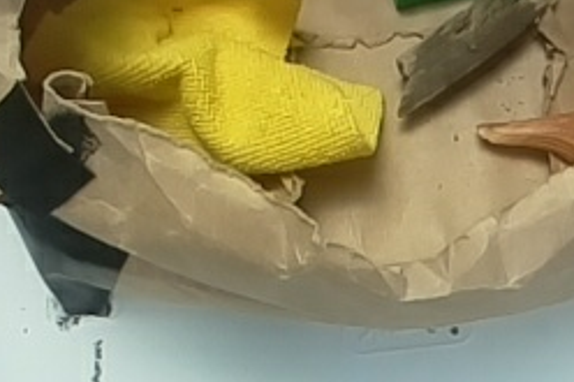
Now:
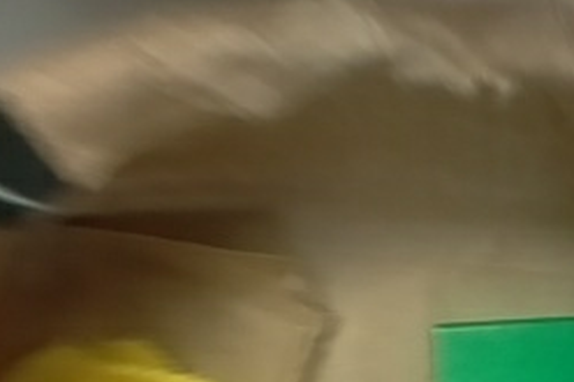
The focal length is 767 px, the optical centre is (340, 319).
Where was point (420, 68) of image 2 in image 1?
out of view
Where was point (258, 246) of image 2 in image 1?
out of view
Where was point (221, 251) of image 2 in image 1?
out of view
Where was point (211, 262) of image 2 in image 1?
out of view
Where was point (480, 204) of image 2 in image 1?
out of view
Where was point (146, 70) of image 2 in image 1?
out of view
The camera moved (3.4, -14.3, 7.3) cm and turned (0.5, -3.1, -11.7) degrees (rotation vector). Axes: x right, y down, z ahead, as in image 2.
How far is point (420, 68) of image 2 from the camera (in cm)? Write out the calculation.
Same point in image 1: out of view, so can't triangulate
Estimated depth: about 14.7 cm
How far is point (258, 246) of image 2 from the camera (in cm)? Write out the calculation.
Same point in image 1: out of view, so can't triangulate
Estimated depth: about 22.8 cm
